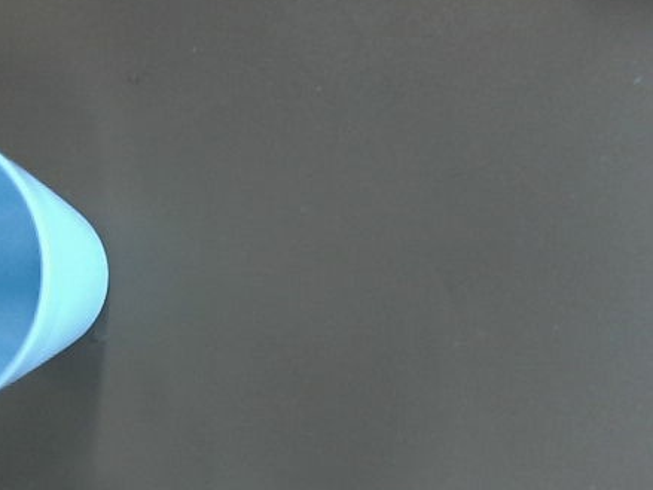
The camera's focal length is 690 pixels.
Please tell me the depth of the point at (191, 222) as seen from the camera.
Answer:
roughly 245 mm
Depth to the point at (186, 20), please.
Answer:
roughly 251 mm
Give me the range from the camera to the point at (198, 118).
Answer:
roughly 248 mm
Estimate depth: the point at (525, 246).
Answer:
roughly 246 mm
